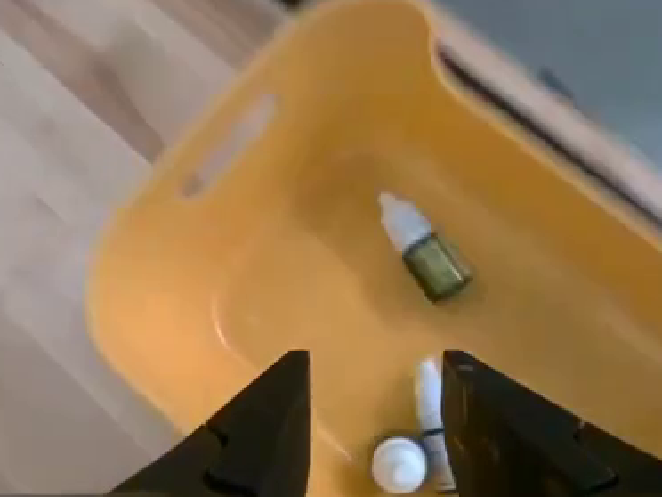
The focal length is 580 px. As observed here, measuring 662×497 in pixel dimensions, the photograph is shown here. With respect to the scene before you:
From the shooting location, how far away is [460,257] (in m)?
0.235

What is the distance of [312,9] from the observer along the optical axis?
0.177 metres

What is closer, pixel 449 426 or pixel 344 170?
pixel 449 426

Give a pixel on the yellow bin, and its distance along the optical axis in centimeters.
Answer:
(193,291), 22.1 centimeters

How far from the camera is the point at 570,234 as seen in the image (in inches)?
8.41

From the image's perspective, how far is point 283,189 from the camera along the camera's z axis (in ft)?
0.773

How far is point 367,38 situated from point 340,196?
2.79 inches

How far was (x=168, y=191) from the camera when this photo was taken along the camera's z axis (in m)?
0.176

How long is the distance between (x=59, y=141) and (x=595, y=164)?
236 mm

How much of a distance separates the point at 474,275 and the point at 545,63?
145 millimetres

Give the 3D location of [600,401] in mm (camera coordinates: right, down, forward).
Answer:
(105, 60, 222)

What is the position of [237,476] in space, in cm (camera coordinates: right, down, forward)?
(-1.0, 2.4, 6.0)

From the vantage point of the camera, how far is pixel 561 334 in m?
0.228

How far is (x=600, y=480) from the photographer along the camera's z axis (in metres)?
0.059

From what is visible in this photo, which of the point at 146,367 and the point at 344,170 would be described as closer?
the point at 146,367

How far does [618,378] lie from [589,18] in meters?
0.205

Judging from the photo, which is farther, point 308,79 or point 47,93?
point 47,93

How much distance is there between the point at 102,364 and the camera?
238 mm

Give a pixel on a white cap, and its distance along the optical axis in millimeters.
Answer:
(404, 221), 236 millimeters
